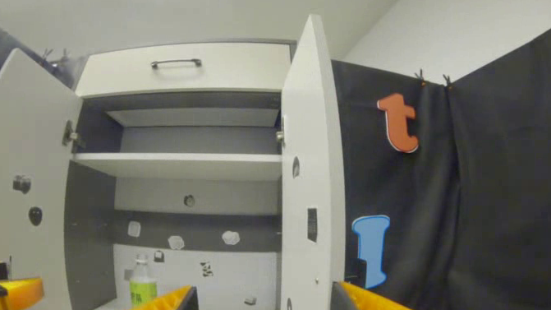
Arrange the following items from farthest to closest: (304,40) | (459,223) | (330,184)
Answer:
(459,223)
(304,40)
(330,184)

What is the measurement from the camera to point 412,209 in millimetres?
889

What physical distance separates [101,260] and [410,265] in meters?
1.04

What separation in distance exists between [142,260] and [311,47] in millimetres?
579

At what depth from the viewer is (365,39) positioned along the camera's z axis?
2084mm

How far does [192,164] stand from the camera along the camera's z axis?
0.51 metres

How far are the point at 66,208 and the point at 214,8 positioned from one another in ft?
6.62

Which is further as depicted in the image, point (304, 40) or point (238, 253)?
point (238, 253)

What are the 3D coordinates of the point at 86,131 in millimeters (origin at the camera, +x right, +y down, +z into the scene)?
(-429, -74, 490)

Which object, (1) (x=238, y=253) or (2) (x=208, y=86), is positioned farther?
(1) (x=238, y=253)

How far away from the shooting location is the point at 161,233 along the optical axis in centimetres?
66.7

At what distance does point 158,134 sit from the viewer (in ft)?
2.38

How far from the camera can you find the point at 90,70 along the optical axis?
1.587 ft

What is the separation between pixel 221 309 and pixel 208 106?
63.3 centimetres

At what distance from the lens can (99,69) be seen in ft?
1.60

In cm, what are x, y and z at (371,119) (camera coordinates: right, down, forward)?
(36.6, -15.7, 95.1)

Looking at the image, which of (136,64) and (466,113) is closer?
(136,64)

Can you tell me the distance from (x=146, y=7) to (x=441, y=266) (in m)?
2.64

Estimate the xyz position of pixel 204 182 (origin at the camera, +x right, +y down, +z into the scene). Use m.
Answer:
(-0.201, 0.086, 0.728)

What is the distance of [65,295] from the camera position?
32.3cm

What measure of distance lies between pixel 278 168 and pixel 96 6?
2208 mm

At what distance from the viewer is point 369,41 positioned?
202.0 centimetres

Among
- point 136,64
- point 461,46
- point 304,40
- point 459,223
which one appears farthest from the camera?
point 461,46
